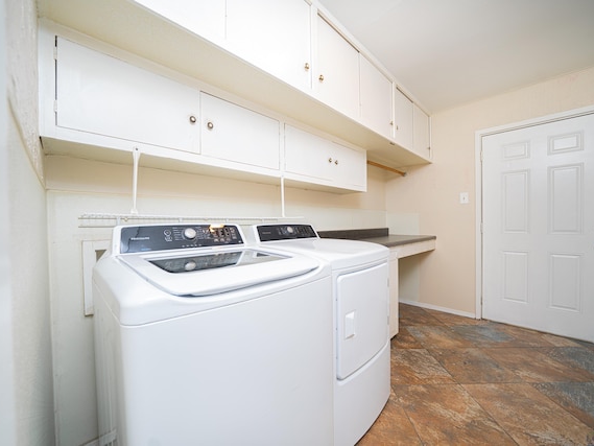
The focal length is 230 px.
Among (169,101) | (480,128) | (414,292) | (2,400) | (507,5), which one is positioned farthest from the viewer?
(414,292)

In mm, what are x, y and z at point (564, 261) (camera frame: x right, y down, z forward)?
(2446, 352, 2044)

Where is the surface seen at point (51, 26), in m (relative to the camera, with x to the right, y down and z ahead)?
(-0.85, -0.69, 0.84)

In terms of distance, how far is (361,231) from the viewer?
2.58 m

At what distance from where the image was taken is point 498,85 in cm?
217

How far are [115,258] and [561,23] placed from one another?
9.46 ft

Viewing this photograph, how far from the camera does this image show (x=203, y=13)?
0.93 metres

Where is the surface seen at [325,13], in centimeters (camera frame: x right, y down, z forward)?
(18, -128, 141)

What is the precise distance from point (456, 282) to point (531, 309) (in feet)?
2.09

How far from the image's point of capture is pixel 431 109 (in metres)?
2.65

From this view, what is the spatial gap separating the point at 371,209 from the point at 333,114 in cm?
164

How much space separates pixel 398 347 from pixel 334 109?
1933 millimetres

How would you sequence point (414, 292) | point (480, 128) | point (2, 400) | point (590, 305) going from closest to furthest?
point (2, 400)
point (590, 305)
point (480, 128)
point (414, 292)

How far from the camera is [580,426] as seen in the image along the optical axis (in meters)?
1.13

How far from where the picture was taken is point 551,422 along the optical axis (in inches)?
45.9

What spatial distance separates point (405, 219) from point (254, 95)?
248 cm

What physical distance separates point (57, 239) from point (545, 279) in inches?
142

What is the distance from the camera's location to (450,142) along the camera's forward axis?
2.65 metres

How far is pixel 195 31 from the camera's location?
91cm

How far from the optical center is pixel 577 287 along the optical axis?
1984mm

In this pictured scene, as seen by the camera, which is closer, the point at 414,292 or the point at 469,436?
the point at 469,436

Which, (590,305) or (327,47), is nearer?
(327,47)

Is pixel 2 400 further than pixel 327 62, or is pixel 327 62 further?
pixel 327 62
